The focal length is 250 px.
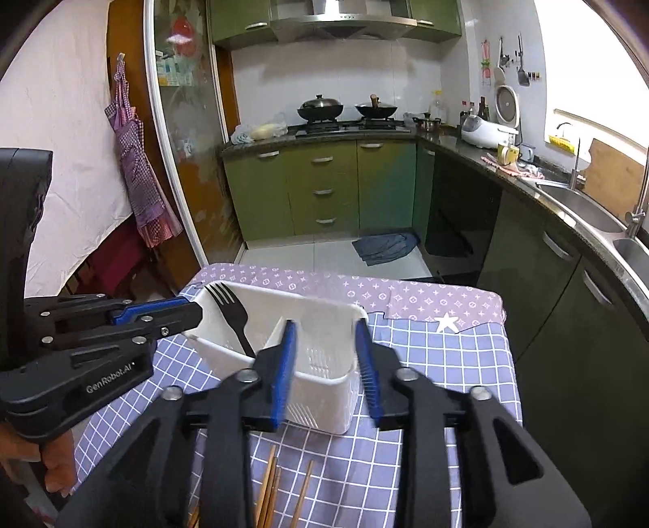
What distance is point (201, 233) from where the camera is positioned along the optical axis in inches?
49.26

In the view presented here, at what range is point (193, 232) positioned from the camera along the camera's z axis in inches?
44.41

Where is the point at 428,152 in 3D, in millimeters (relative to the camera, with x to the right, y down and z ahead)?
(609, -664, 1234)

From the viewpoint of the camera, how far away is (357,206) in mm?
1691

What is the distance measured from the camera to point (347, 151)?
1441mm

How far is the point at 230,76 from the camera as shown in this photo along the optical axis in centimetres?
144.7

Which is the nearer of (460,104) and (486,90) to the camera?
(486,90)

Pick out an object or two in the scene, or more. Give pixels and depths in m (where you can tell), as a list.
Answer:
- blue checked tablecloth (438,365): 0.286 m
- black plastic fork (233,314): 0.215 m
- white plastic utensil caddy (308,365)

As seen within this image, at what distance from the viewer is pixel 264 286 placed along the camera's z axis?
0.45 m

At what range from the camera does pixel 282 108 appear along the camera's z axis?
1691 millimetres

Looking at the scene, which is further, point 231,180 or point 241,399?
point 231,180

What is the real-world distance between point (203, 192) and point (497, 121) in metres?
1.87

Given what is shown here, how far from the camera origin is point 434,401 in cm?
6.6

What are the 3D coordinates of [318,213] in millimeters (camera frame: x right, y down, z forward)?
(-26, -378, 1725)

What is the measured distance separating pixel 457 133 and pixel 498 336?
169.5 cm

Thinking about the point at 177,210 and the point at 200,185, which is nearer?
the point at 177,210

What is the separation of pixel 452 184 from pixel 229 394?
1.27m

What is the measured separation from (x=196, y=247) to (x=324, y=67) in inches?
64.42
